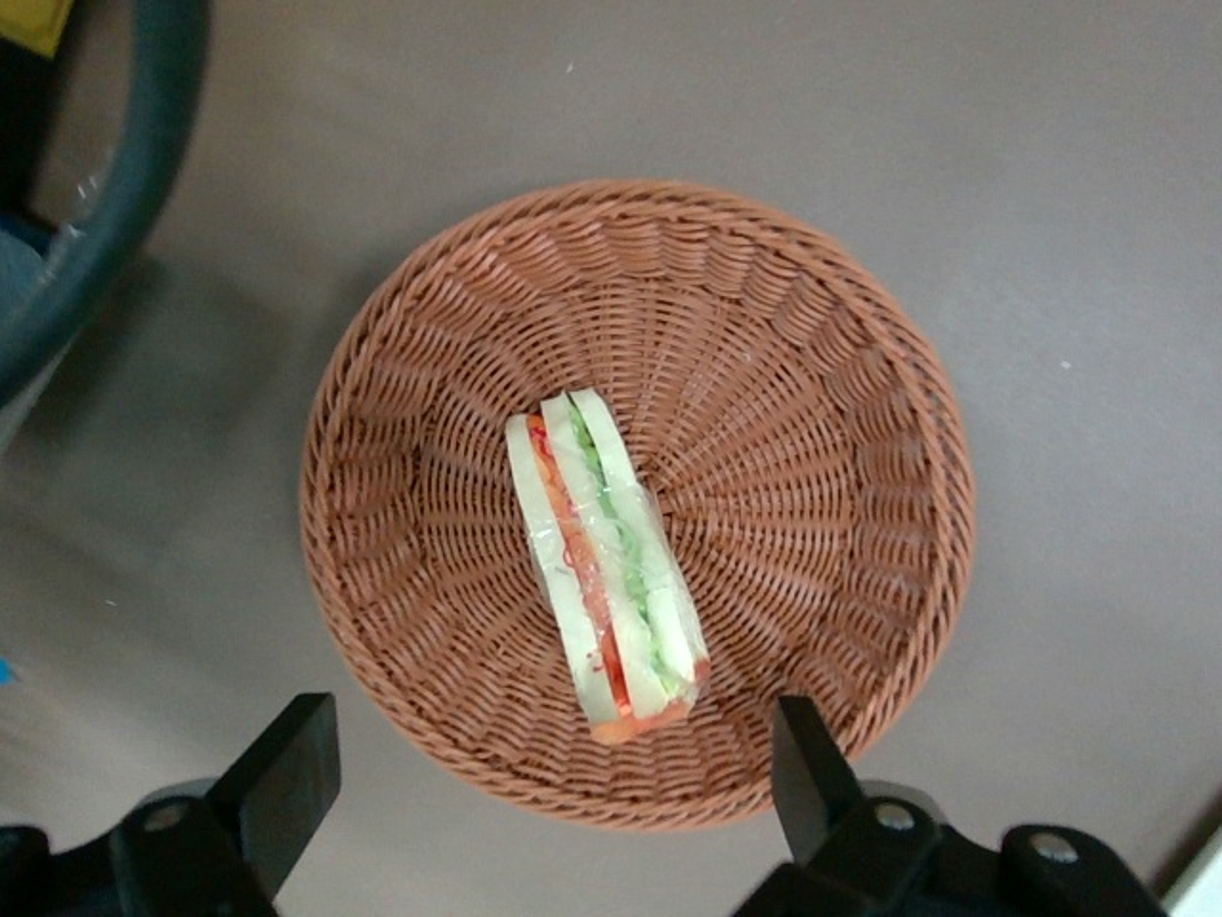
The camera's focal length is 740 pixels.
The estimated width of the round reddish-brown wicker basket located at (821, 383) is eleven inches.
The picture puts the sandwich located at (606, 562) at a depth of eleven inches.
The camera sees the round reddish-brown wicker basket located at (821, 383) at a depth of fourteen inches.
